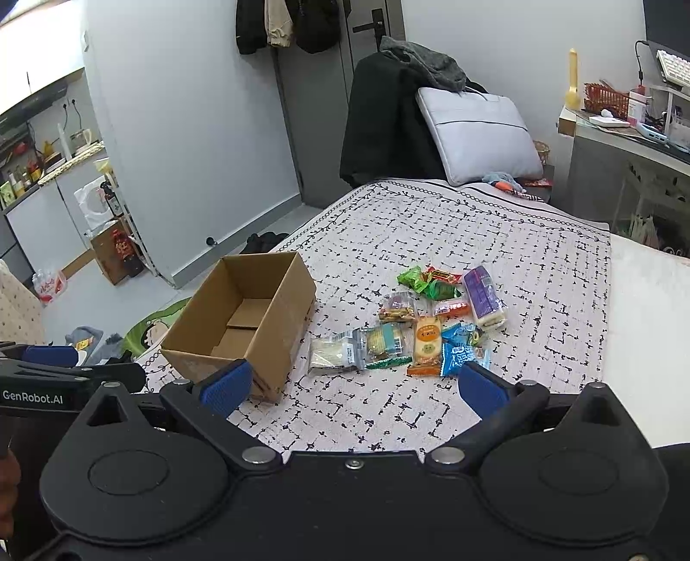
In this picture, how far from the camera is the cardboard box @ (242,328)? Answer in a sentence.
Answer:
It's 50.3 cm away.
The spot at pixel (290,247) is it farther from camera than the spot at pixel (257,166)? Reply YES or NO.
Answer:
NO
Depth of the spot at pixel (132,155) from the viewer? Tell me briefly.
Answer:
Close to 107.1 cm.
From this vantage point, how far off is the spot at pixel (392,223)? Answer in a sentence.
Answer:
The depth is 67.0 cm.
